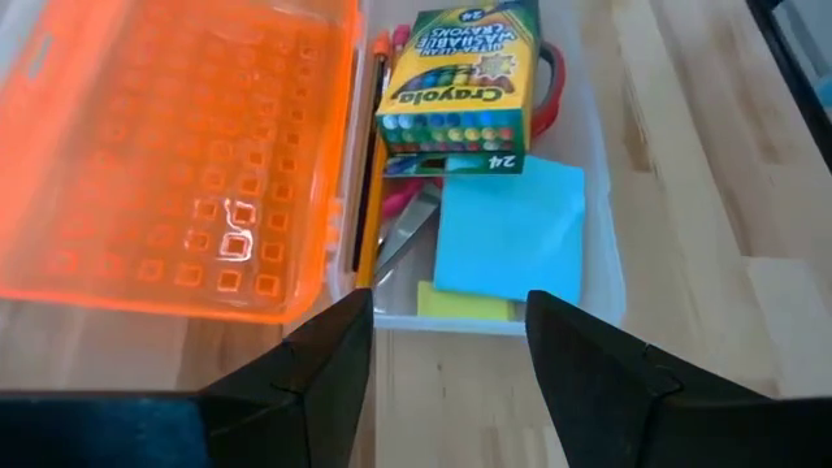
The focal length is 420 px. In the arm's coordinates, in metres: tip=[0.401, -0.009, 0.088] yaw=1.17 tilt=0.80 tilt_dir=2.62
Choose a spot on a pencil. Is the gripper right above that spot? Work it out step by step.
Pencil: at (373, 169)
Where the gripper would land: (414, 370)
Error right in the image ≈ -0.025 m
Error up in the image ≈ 0.099 m
Image right, in the arm's axes = (cos(yaw), sin(yaw)) = (cos(1.17), sin(1.17)) = (0.390, 0.921)
Image up, in the arm's axes = (-sin(yaw), cos(yaw)) = (-0.921, 0.390)
Move = error right * image right + error up * image up = -0.025 * (0.390, 0.921) + 0.099 * (-0.921, 0.390) = (-0.101, 0.016) m
Target = tip + move = (0.401, -0.009) + (-0.101, 0.016) = (0.300, 0.007) m
Length of the move = sqrt((-0.101)^2 + 0.016^2) = 0.102 m
Lined up (within 0.02 m)? 0.102 >= 0.02, so no
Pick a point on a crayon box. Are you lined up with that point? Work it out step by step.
Crayon box: at (463, 79)
Where the gripper would land: (414, 370)
Error right in the image ≈ 0.017 m
Error up in the image ≈ 0.127 m
Image right, in the arm's axes = (cos(yaw), sin(yaw)) = (cos(1.17), sin(1.17)) = (0.390, 0.921)
Image up, in the arm's axes = (-sin(yaw), cos(yaw)) = (-0.921, 0.390)
Move = error right * image right + error up * image up = 0.017 * (0.390, 0.921) + 0.127 * (-0.921, 0.390) = (-0.110, 0.065) m
Target = tip + move = (0.401, -0.009) + (-0.110, 0.065) = (0.291, 0.056) m
Length of the move = sqrt((-0.110)^2 + 0.065^2) = 0.128 m
Lined up (within 0.02 m)? 0.128 >= 0.02, so no
